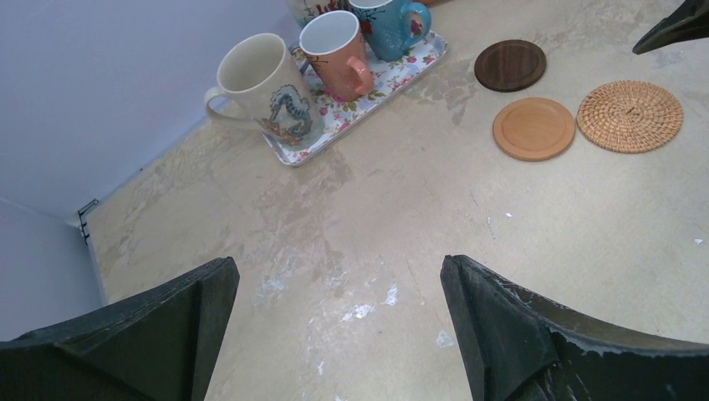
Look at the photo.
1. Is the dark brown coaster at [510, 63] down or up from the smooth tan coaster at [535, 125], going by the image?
Up
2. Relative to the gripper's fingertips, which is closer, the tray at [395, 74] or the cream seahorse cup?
The cream seahorse cup
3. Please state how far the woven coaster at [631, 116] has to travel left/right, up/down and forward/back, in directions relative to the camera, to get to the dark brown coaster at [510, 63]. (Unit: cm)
Left: 10.1 cm, then up: 9.1 cm, then forward: 8.2 cm
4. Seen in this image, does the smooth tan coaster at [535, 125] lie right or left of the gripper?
Right
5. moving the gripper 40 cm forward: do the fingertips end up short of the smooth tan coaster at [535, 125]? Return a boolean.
False
